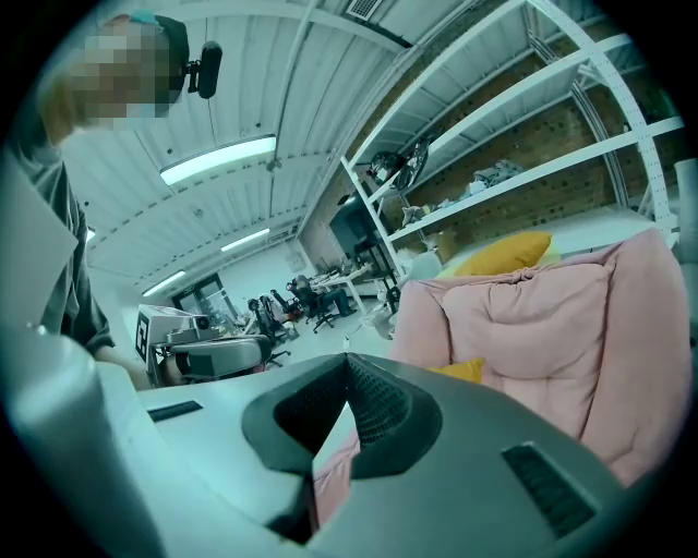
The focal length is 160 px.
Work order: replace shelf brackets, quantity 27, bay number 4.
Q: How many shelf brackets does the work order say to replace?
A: The work order says to replace 27 shelf brackets.
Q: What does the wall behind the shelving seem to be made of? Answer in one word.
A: Brick
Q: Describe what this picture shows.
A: A wide fisheye view from a gripper shows a workshop-like office with a padded pink chair, tall white shelves, desks in the background and a person at the left whose face is blurred.
Q: Give me the range from the camera to the cushion @ (464, 371).
A: The distance from the camera to the cushion @ (464, 371) comes out to 0.30 m.
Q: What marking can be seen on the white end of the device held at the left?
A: It has a black and white square marker, like a printed tag.
